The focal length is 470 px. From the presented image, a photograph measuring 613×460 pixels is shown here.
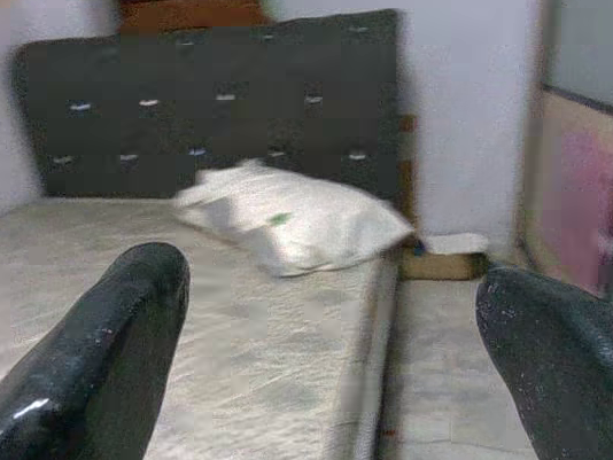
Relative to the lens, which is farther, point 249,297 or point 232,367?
point 249,297

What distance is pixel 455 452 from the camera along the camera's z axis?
0.89m

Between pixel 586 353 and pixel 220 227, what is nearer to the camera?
pixel 586 353

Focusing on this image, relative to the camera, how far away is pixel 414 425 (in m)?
0.95

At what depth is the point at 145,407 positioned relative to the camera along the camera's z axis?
0.248ft

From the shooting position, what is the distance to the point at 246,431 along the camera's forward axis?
48.9 cm

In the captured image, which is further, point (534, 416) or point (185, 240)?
point (185, 240)

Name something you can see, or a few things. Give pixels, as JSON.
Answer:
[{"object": "dark tufted headboard", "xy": [212, 99]}]

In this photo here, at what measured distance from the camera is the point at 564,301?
0.08m

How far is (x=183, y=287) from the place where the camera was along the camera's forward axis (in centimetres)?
9.6

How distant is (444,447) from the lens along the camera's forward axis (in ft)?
2.94

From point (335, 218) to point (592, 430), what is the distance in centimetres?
96.8

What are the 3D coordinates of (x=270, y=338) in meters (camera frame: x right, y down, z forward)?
(-0.050, 0.151, 0.639)

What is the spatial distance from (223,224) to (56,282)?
35.6 cm

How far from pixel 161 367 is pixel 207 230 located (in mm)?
995

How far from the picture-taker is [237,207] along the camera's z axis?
1029 mm

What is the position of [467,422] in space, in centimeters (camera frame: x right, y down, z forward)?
(33.4, 40.0, 94.7)
